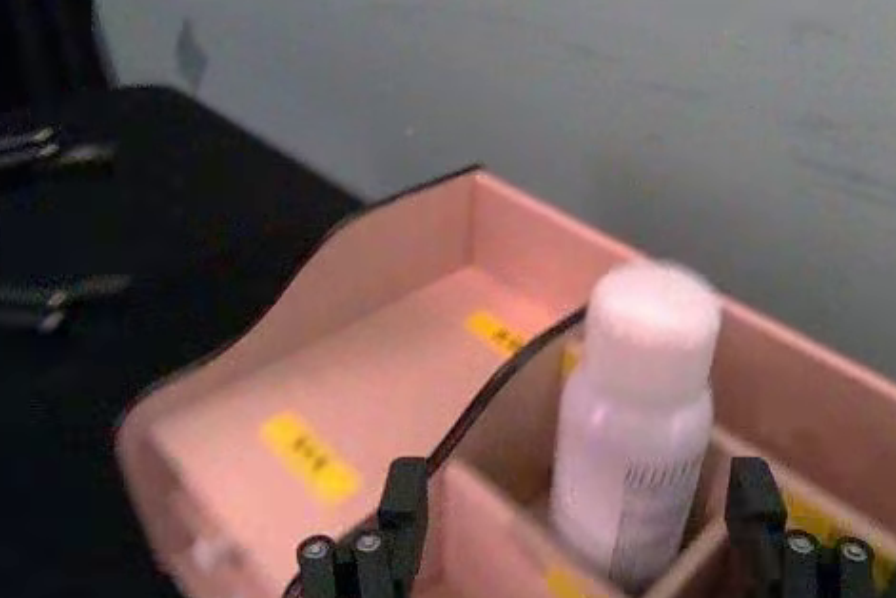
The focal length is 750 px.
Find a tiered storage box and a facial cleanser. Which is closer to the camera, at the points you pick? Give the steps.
Tiered storage box: at (368, 347), depth ≈ 33.6 cm
Facial cleanser: at (634, 425), depth ≈ 20.1 cm
Depths: 20.1 < 33.6
Closer to the camera: facial cleanser
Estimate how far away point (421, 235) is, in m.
0.361
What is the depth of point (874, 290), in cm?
35.1
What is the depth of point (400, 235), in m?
0.350
